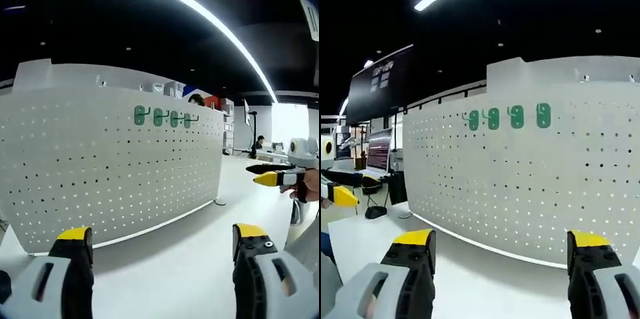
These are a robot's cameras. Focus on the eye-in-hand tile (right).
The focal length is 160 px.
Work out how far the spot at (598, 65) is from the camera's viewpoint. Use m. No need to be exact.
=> It's about 1.88 m away.
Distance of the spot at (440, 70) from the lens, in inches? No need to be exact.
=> I'd say 131 in.
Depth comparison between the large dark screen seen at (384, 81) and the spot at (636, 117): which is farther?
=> The large dark screen seen at (384, 81) is the more distant one.
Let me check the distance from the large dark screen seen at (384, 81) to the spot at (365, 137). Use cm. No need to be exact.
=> Looks like 398 cm.
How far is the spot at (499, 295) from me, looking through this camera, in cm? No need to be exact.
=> Estimated at 22 cm.
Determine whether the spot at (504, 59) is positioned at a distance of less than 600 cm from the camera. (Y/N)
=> Y
